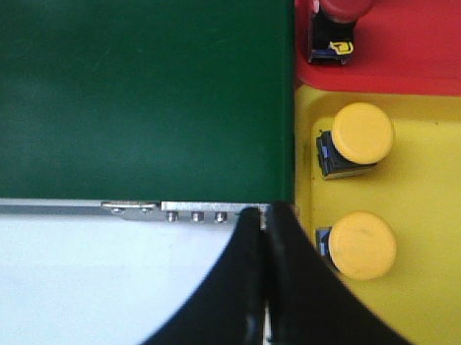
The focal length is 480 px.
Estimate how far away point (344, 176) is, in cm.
34.9
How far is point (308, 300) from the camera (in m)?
0.07
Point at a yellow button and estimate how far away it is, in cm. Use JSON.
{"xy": [362, 245], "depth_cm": 26.9}
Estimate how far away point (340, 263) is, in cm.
26.7
